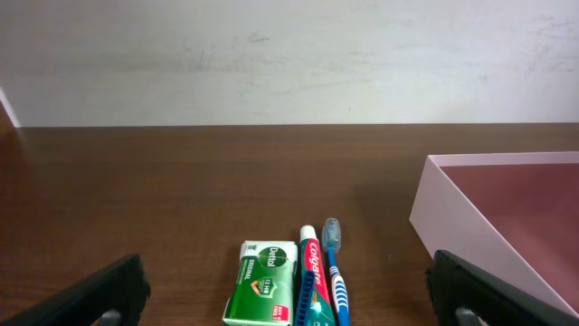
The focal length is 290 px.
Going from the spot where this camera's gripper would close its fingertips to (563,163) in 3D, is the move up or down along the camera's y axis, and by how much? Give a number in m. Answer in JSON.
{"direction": "up", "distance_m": 0.034}

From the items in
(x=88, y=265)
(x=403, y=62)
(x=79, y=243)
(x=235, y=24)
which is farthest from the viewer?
(x=403, y=62)

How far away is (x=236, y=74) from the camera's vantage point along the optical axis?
0.561m

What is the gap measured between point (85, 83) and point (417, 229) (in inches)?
24.65

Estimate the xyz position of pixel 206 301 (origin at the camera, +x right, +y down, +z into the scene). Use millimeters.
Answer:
(-77, 126, 269)

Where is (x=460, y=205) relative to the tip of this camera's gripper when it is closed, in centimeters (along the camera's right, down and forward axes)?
(15.2, 0.3, 16.4)

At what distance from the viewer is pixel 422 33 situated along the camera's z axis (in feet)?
1.764

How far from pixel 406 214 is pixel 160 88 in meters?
0.492

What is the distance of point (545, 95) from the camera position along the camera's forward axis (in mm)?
607

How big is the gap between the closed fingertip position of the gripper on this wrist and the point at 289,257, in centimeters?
18.9

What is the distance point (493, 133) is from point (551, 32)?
0.205 metres

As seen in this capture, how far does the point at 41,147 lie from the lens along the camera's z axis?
524 mm

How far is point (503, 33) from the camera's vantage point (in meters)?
0.543

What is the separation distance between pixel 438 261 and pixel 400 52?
21.49 inches

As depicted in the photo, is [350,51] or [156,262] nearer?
[156,262]

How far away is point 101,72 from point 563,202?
745 millimetres

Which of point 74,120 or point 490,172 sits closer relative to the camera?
point 490,172

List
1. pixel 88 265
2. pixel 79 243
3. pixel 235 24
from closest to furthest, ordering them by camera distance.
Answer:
pixel 88 265 < pixel 79 243 < pixel 235 24

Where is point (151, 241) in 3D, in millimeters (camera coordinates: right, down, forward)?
(-158, 88, 332)

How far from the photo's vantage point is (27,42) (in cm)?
51.7

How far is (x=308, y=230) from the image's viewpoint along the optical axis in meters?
0.320

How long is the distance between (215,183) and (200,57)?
25.8 centimetres

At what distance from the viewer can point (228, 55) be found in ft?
1.783

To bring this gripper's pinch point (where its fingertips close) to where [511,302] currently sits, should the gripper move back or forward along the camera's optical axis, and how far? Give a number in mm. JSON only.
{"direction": "back", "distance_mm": 33}

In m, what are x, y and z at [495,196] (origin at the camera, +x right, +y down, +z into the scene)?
(0.245, 0.039, 0.349)

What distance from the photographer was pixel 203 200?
0.396 m
